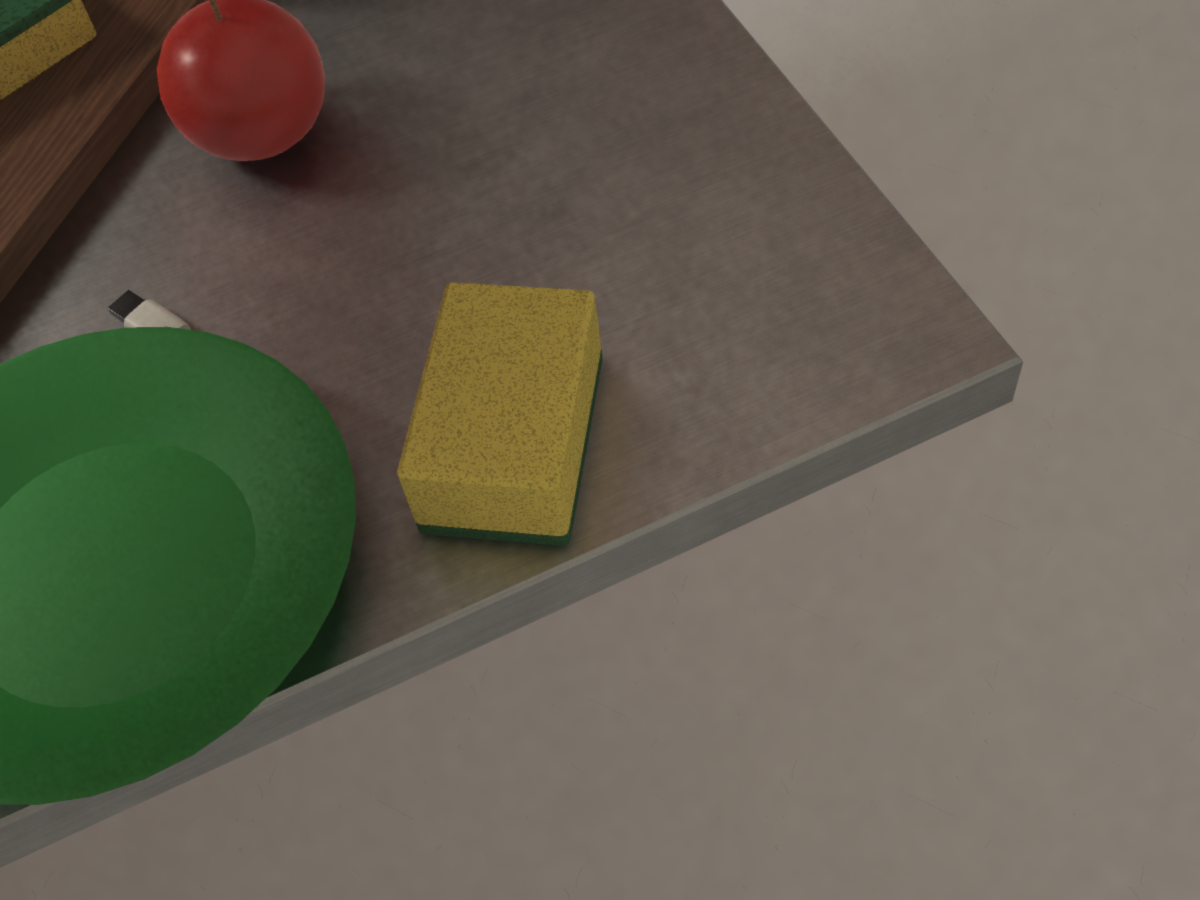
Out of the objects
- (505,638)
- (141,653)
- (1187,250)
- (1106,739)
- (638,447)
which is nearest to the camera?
(141,653)

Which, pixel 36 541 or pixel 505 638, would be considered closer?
pixel 36 541

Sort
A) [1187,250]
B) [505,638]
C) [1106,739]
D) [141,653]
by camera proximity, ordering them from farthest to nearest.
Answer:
1. [1187,250]
2. [505,638]
3. [1106,739]
4. [141,653]

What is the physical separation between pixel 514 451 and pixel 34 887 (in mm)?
845

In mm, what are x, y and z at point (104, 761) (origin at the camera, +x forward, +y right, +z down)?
(456, -160, 101)

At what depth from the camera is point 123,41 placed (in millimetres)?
654

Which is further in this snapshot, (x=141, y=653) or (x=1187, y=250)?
(x=1187, y=250)

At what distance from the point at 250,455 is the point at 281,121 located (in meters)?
0.15

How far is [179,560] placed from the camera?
511 millimetres

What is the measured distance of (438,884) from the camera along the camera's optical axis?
1.10 metres

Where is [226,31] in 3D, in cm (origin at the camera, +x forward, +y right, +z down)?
(57.9, -15.3, -17.2)

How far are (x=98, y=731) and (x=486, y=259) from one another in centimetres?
23.9

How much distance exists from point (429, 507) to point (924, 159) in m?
1.11

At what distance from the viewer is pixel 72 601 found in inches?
19.91

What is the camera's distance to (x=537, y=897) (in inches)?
42.84

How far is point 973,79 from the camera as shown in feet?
5.05

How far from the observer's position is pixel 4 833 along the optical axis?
0.47m

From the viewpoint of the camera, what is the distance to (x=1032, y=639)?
117.2 centimetres

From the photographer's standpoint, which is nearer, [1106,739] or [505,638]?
[1106,739]

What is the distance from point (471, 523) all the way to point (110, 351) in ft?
0.54

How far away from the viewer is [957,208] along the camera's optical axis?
1439 millimetres

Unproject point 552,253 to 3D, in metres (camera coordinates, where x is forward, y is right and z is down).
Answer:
(0.583, -0.020, -0.081)

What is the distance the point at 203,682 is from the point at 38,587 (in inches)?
3.19
